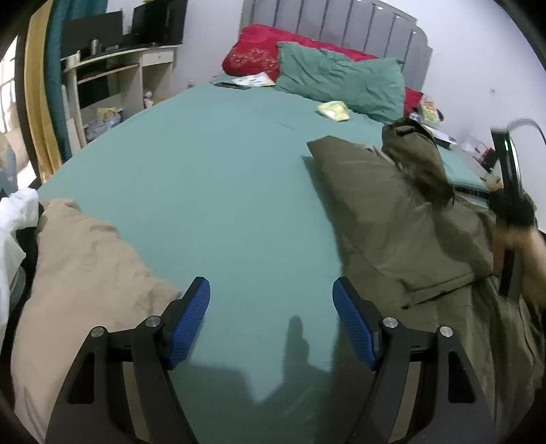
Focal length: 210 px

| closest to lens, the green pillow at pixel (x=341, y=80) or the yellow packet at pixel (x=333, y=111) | The yellow packet. |
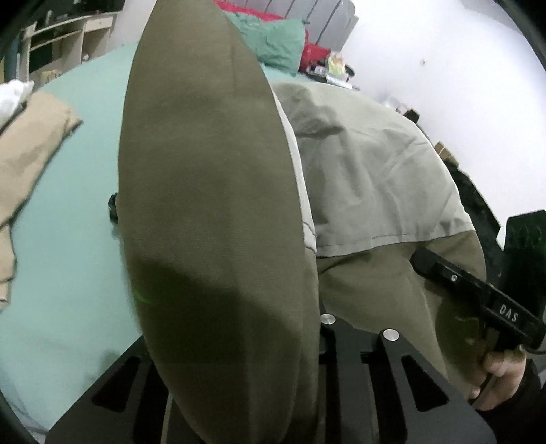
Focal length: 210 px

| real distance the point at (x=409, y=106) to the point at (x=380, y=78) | 21 in. |
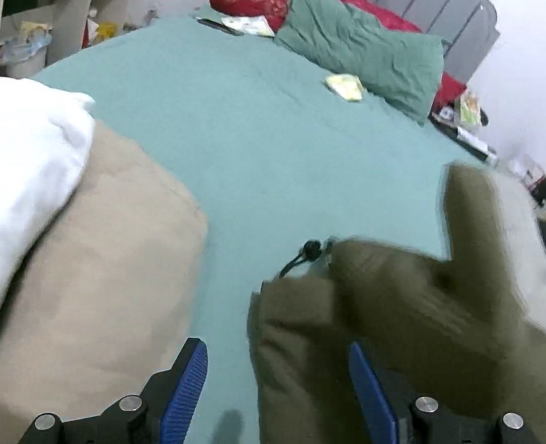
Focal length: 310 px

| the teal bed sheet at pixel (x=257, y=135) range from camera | 17 in. |
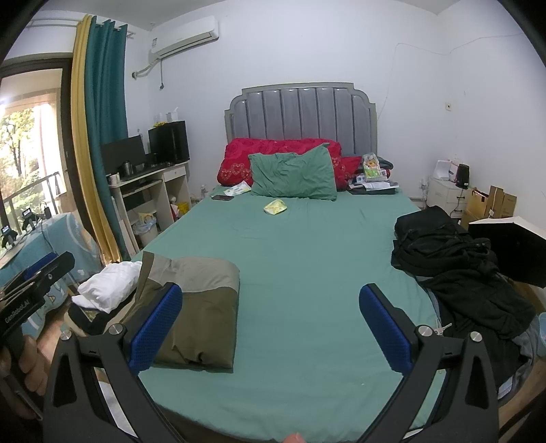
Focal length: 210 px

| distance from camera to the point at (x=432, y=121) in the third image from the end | 57 in. |
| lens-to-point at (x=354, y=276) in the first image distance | 6 in. |
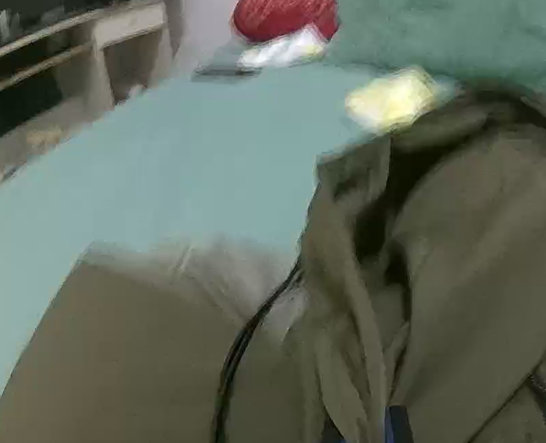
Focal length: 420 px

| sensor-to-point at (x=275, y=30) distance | 40 in. |
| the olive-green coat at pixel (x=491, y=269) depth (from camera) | 6 in. |
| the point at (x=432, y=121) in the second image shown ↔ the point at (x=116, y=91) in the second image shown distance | 95 in. |
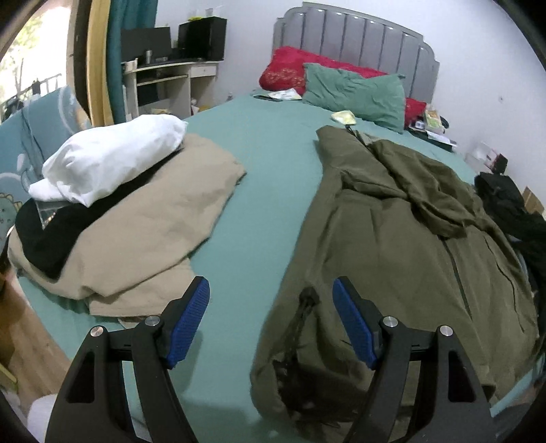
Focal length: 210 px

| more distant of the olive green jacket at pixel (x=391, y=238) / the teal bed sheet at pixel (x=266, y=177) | The teal bed sheet. |
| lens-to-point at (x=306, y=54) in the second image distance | 36 in. |
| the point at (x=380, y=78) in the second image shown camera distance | 59 in. |
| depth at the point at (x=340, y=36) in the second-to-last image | 34 in. |
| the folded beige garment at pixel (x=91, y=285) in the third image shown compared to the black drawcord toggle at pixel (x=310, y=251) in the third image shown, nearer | The folded beige garment. |
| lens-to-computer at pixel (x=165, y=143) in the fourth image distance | 68 in. |
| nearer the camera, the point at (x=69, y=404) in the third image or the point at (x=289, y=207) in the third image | The point at (x=69, y=404) in the third image. |
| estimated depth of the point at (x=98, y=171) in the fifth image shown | 20 in. |
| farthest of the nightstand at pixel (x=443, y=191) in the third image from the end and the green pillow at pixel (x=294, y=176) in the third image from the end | The nightstand. |
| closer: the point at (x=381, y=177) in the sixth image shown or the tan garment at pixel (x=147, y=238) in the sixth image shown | The tan garment at pixel (x=147, y=238) in the sixth image shown. |
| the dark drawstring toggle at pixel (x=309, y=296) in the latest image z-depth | 7 in. |
